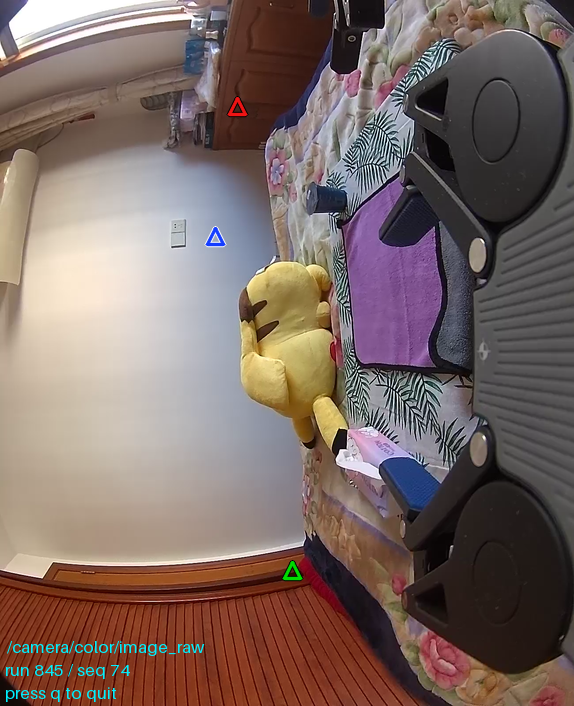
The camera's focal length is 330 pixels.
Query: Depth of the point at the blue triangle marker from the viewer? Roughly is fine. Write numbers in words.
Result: six feet
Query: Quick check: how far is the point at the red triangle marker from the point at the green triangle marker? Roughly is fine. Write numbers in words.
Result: seven feet
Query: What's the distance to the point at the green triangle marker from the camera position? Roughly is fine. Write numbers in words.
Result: three feet
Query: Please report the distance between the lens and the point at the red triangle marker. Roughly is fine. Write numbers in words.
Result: four feet
